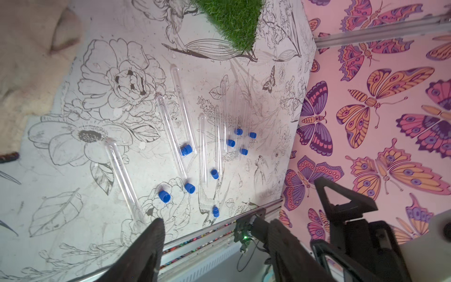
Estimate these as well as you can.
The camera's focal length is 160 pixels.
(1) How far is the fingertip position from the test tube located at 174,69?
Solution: Around 23.6 cm
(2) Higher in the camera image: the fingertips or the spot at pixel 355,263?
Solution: The fingertips
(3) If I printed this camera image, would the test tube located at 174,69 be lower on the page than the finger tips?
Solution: Nope
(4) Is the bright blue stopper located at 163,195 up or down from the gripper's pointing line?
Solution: Down
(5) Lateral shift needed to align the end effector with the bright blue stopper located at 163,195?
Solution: Left by 9.3 cm
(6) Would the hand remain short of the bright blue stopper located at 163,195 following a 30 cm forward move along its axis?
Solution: Nope
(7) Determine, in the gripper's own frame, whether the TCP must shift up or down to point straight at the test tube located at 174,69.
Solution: Up
